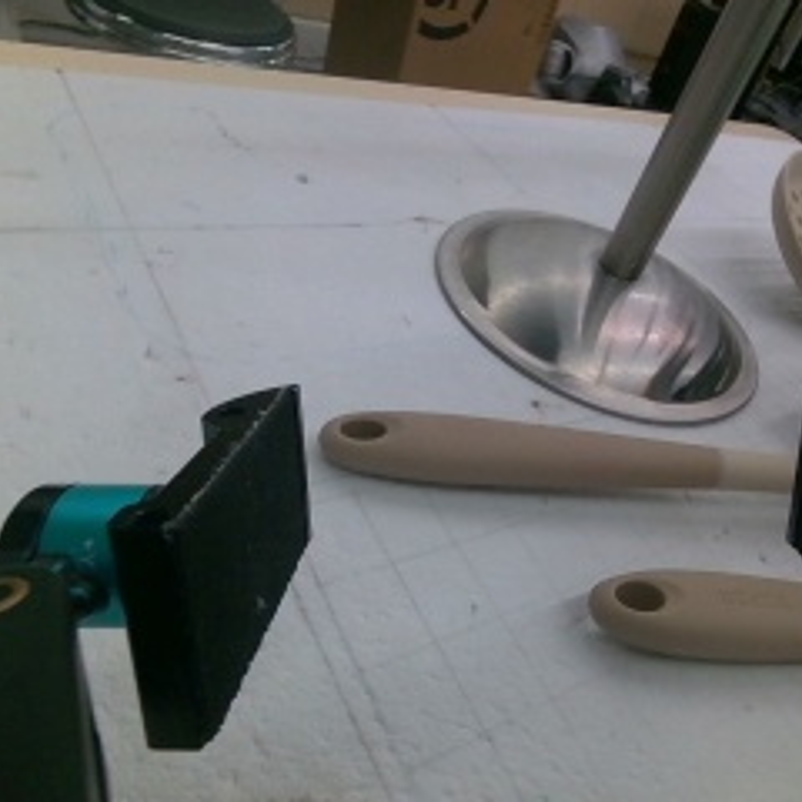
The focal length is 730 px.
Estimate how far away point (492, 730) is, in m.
0.163
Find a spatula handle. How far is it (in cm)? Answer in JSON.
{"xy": [419, 446], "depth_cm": 20.5}
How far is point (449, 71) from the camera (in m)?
1.754
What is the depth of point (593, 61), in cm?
248.3
